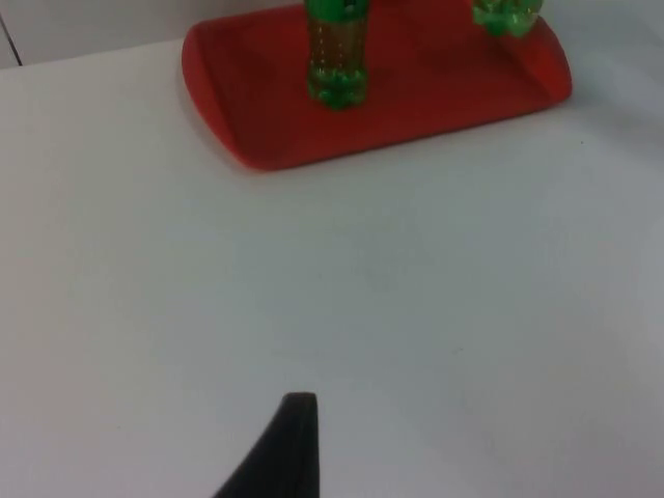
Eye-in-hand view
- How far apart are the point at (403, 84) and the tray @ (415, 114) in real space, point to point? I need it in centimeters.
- 5.1 cm or so.
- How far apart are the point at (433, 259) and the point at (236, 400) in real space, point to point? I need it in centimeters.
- 19.5 cm or so.
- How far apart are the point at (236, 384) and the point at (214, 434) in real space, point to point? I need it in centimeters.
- 3.8 cm or so.
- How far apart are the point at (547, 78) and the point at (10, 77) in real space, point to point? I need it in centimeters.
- 55.8 cm or so.
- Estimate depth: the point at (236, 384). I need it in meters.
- Somewhere near 0.443 m.
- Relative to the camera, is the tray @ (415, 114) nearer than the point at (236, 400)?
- No.
